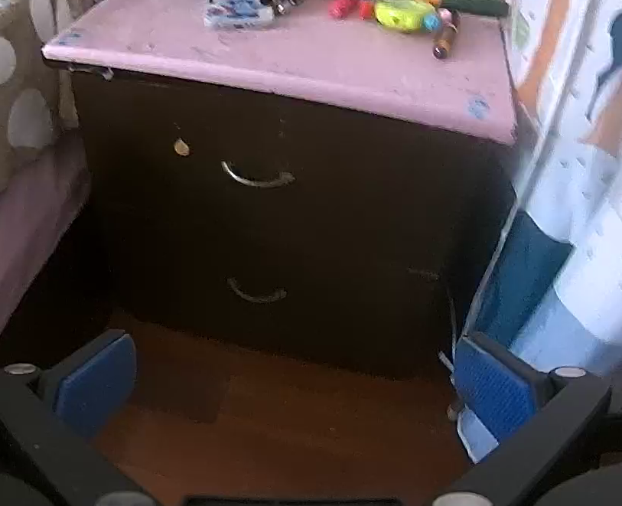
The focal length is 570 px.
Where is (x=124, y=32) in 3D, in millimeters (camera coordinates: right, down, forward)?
(-195, -228, 542)

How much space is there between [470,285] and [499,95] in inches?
10.07

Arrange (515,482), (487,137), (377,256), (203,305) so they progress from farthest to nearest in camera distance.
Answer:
(203,305) → (377,256) → (487,137) → (515,482)

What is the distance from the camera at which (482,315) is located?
0.66 meters

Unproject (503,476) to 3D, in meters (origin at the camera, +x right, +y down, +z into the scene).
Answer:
(0.024, 0.028, 0.065)

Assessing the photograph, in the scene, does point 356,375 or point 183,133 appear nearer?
point 183,133

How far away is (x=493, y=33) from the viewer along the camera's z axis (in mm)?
593

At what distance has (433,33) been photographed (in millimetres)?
577

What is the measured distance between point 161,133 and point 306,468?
46.8cm

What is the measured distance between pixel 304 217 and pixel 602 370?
34.8cm

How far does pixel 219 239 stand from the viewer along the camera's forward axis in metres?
0.67

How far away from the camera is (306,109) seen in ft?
1.69

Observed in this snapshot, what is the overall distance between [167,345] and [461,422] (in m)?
0.44

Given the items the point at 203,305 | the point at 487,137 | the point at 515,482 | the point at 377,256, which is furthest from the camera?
the point at 203,305

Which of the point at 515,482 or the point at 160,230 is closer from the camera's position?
the point at 515,482

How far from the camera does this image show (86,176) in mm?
707

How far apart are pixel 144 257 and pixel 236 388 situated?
9.14 inches

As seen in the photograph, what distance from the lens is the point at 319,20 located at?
580mm

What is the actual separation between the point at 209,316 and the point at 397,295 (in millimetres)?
275

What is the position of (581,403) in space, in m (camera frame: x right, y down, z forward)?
(0.043, 0.024, 0.082)

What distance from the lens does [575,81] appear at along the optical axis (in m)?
0.42

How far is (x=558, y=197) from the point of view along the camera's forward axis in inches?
19.59

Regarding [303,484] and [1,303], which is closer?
[1,303]
